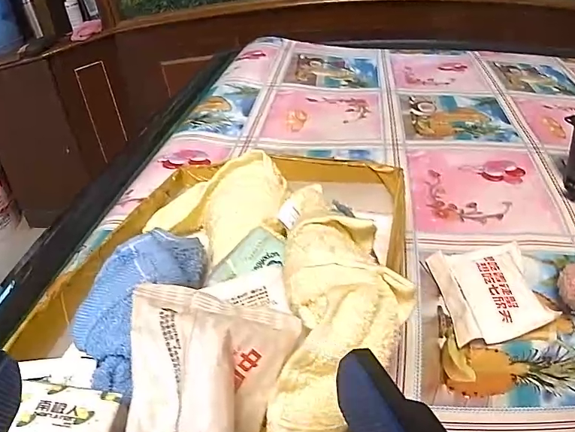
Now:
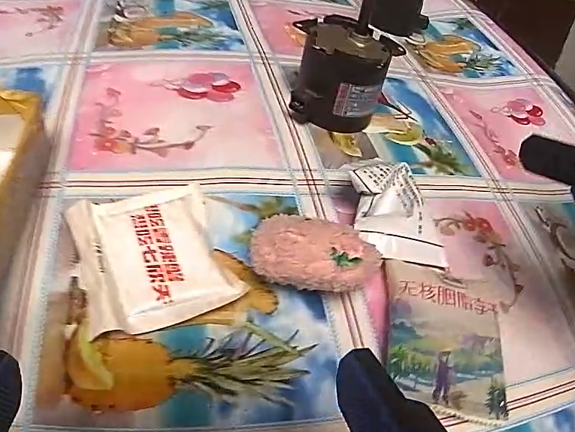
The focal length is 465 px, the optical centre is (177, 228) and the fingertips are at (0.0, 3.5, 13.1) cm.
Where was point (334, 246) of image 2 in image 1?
out of view
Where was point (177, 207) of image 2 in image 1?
[506, 258]
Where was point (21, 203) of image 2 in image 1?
[399, 249]
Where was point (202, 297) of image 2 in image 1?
[531, 319]
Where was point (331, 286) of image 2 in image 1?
out of view
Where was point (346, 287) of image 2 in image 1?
out of view
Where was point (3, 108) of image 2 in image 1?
[369, 177]
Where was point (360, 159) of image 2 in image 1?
out of view
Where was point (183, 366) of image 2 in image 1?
[520, 367]
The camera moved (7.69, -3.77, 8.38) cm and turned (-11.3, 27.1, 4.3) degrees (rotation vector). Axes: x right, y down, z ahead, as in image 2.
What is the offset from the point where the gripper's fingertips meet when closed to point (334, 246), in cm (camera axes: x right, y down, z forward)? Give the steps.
In image 1: out of view, so can't triangulate
Depth by eye: about 18.7 cm
Right of the camera: about 6.6 cm
Down from the camera: about 0.7 cm
From the fingertips = (right, down, depth) - fingertips = (6.6, 0.7, 18.7) - (0.0, 3.5, 13.1) = (6.6, -2.8, 5.6) cm
Between the fingers? no
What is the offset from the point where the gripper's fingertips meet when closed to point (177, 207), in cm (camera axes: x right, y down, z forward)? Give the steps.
In image 1: (506, 258)
Lens distortion: too large to triangulate
Depth by eye: about 22.9 cm
Right of the camera = (x - centre x) * depth / focal length = (177 - 177) * 22.9 / 465 = 0.0 cm
Down from the camera = (y - centre y) * depth / focal length = (207 - 228) * 22.9 / 465 = -1.0 cm
From the fingertips = (right, down, depth) - fingertips = (0.0, -1.0, 22.9) - (0.0, 3.5, 13.1) = (0.0, -4.5, 9.8) cm
Between the fingers? no
